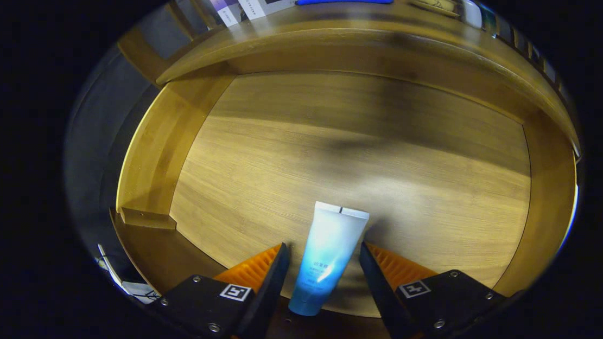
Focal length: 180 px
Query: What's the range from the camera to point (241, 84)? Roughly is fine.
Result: Point (241, 84) sits about 9 inches away.
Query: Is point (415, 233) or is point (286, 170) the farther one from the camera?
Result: Point (286, 170) is the farther one.
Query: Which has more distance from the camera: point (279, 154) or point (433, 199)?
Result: That would be point (279, 154).
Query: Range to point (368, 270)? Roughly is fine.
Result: I'd say 4 inches.
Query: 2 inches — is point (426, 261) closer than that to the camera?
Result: no
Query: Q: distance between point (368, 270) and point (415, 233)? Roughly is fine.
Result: The distance is about 2 inches.
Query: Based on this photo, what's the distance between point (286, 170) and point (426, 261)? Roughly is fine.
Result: About 7 inches.
